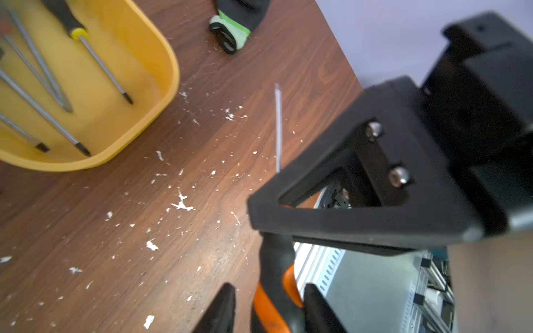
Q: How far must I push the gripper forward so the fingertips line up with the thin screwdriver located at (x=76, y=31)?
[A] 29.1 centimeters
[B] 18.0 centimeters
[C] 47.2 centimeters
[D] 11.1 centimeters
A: B
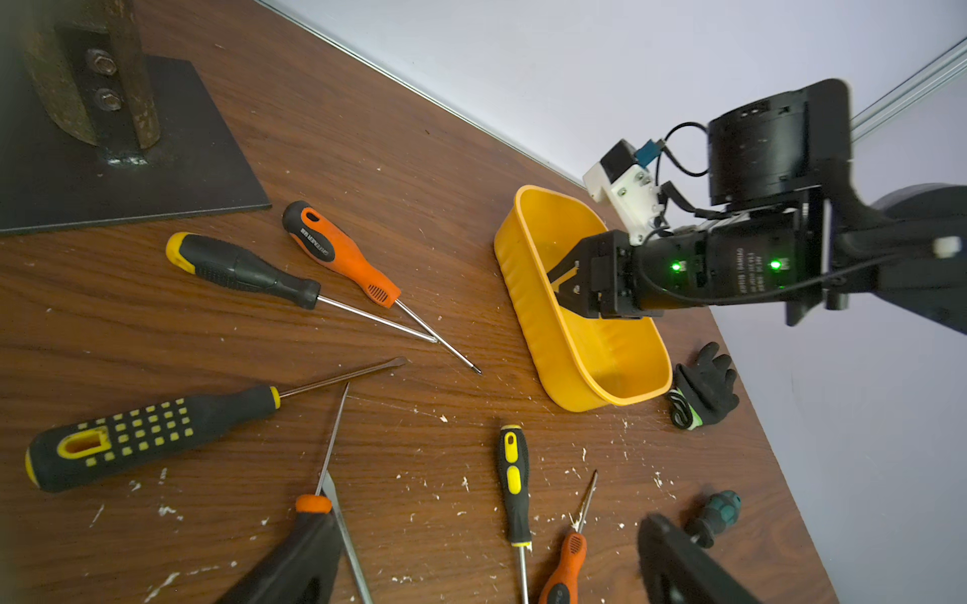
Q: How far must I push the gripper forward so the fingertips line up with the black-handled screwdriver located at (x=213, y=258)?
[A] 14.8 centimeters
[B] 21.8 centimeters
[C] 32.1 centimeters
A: A
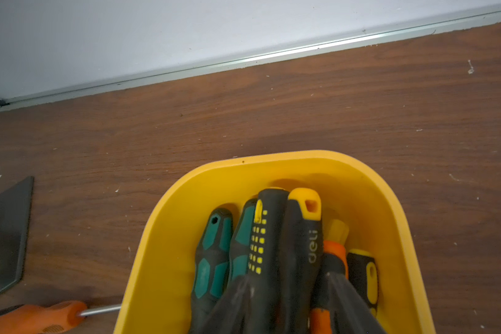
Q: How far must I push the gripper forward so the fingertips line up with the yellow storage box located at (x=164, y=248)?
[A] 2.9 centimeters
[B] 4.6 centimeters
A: B
